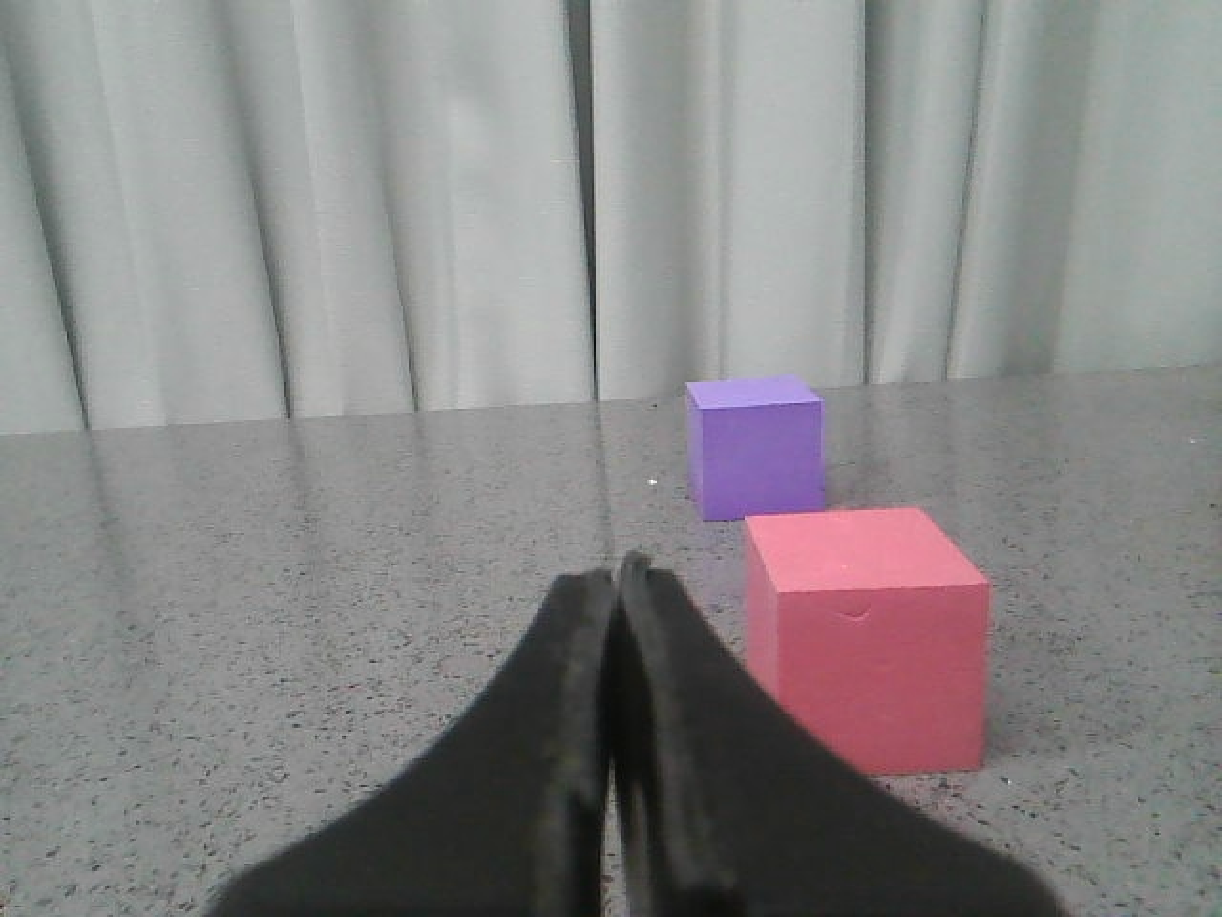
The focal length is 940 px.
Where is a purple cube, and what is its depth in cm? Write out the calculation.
Pixel: (753, 428)
Opposite edges: (690, 450), (822, 445)
Apparent size = sqrt((822 - 690)^2 + (450 - 445)^2) = 132 px
True size ≈ 6.5 cm
Depth = focal length * true size / apparent size = 940 * 6.5 / 132 = 46.3 cm
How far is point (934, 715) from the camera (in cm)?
27.5
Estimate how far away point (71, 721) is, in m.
0.333
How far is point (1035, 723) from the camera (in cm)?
30.1
